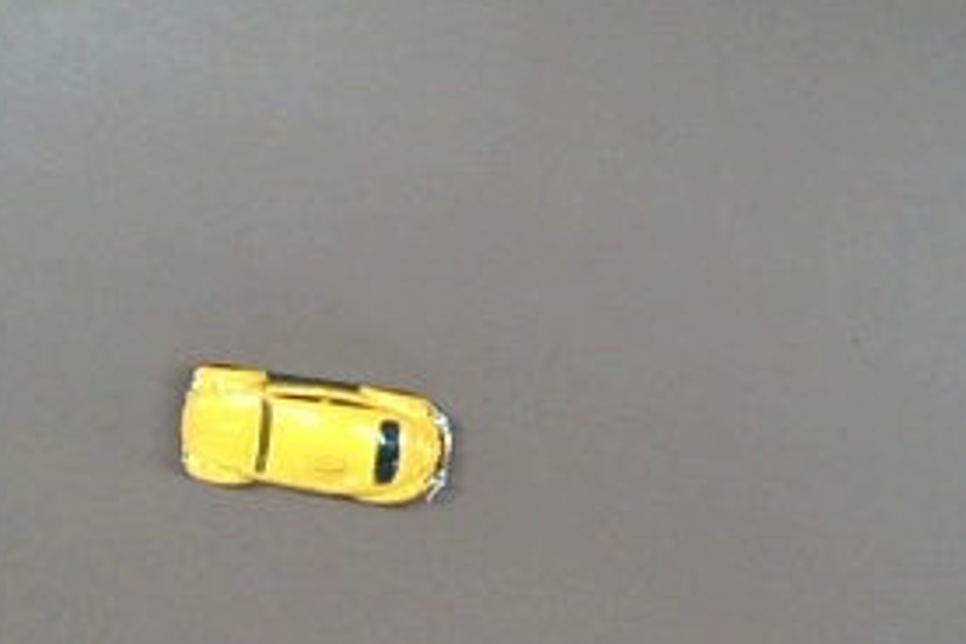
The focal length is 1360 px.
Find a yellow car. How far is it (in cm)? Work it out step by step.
Location: (369, 446)
Edges: (182, 419), (445, 456)
Span in pixels = sqrt((445 - 182)^2 + (456 - 419)^2) = 266 px
Real span ≈ 10.7 cm
Distance from the camera = focal length * real span / span in pixels = 1360 * 10.7 / 266 = 54.7 cm
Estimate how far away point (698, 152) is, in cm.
55.4
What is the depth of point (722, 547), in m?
0.576
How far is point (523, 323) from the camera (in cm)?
56.6
